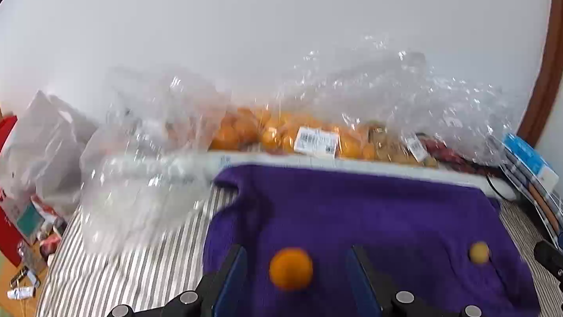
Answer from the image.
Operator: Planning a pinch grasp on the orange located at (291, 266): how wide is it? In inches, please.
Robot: The physical width of the orange located at (291, 266) comes out to 1.4 inches.
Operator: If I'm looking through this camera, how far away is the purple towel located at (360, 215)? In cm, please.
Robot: The purple towel located at (360, 215) is at a depth of 26.2 centimeters.
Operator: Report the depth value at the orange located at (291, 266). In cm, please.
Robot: Measured from the camera, the orange located at (291, 266) is 17.8 centimeters away.
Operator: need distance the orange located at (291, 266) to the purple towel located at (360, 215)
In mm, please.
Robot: The vector from the orange located at (291, 266) to the purple towel located at (360, 215) has a length of 117 millimeters.
